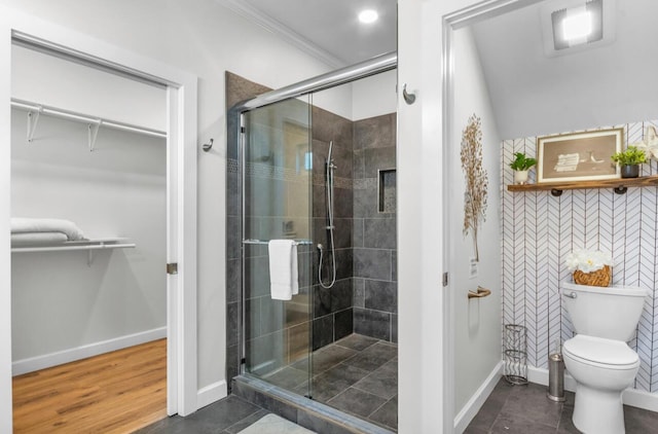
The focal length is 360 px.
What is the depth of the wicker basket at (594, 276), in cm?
237.3
